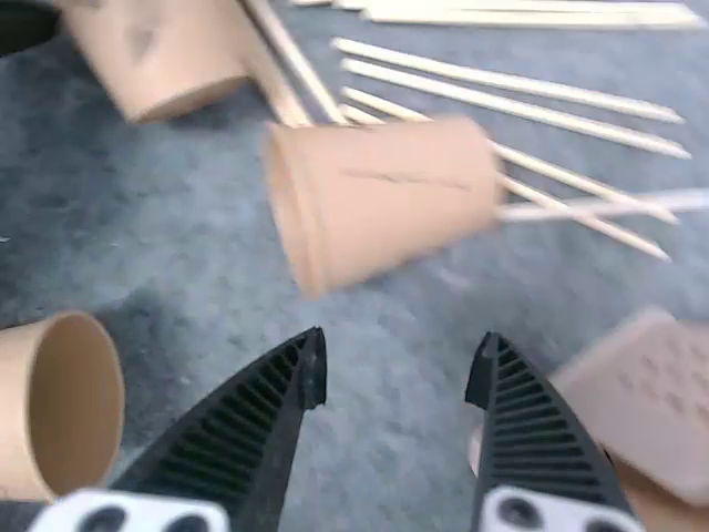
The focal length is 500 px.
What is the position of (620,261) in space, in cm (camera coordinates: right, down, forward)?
(14.3, -0.3, 27.9)

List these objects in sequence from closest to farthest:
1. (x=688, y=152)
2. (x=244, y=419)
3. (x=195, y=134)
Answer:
(x=244, y=419)
(x=195, y=134)
(x=688, y=152)

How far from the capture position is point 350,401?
0.256 m

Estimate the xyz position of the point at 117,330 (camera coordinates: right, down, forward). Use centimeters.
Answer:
(-11.6, 3.0, 23.7)

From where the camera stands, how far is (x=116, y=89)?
190 millimetres

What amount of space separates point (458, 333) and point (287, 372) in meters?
0.162

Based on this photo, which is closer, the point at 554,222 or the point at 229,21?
the point at 229,21

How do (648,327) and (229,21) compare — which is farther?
(648,327)

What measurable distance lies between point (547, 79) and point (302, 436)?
227 millimetres

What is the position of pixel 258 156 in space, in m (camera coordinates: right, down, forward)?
(-0.052, -0.054, 0.245)

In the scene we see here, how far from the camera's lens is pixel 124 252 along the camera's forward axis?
236mm

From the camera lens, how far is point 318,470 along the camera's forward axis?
25.5 cm

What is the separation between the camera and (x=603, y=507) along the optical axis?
7.8cm

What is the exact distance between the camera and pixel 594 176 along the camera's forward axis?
275 mm

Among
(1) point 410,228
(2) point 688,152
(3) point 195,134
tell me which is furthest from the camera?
(2) point 688,152

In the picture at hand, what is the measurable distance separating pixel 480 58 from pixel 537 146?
0.183 ft

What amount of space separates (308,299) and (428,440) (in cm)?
9.8

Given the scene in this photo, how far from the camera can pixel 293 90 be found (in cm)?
24.7

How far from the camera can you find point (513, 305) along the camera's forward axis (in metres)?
0.269

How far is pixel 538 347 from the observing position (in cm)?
27.3

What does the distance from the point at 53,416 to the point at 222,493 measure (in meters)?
0.175

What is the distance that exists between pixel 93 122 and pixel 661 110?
0.297 metres
